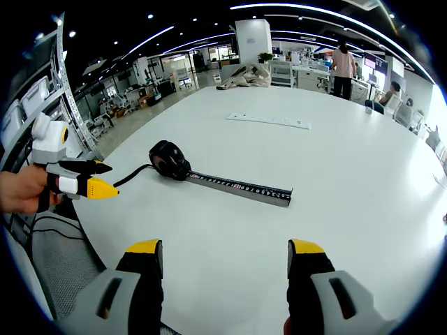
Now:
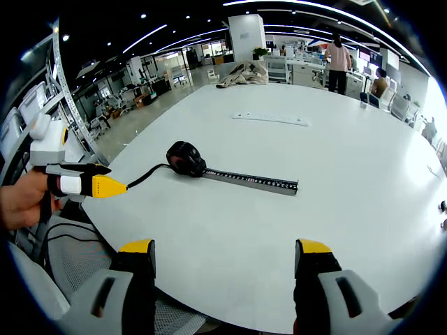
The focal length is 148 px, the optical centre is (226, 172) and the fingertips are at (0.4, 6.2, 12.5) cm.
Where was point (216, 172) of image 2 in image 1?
[200, 176]
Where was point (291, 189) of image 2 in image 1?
[283, 200]
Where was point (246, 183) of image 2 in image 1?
[233, 190]
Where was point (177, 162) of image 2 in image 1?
[159, 163]
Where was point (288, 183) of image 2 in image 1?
[280, 191]
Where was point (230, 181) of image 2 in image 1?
[215, 186]
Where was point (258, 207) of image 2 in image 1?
[247, 216]
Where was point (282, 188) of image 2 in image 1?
[273, 197]
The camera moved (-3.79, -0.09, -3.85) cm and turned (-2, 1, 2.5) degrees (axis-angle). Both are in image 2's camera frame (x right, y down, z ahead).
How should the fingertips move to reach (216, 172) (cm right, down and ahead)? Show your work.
In image 1: (200, 176)
Lens distortion: small
With the camera's turn undone = (200, 176) rotated by (2, -1, -2.5) degrees = (197, 172)
Disparity in x = 197 - 216 = -19 px
Pixels from centre = 197 - 226 = -29 px
Depth = (focal length × move right - pixels from centre × move ahead) / disparity = (148 × (-3.79) - (-29) × (-3.85)) / (-19) = (-560.92 - 111.65) / (-19) = -672.57 / (-19) = 35.4 cm
Right of the camera = (x - centre x) × depth / focal length = (216 - 226) × 35.4 / 148 = -2.4 cm
Down from the camera = (y - centre y) × depth / focal length = (172 - 172) × 35.4 / 148 = 0.0 cm
From the fingertips = (right, down, depth) - fingertips = (-2.4, 0.0, 35.4) - (0.4, 6.2, 12.5) = (-2.8, -6.2, 22.9) cm
Between the fingers? no
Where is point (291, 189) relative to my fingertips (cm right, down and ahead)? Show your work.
In image 1: (283, 200)
Lens distortion: too large to triangulate
Depth by eye ≈ 28.2 cm
Right of the camera ≈ 13.3 cm
Down from the camera ≈ 3.6 cm
From the fingertips = (right, down, depth) - fingertips = (13.3, 3.6, 28.2) - (0.4, 6.2, 12.5) = (12.9, -2.6, 15.7) cm
Between the fingers? no
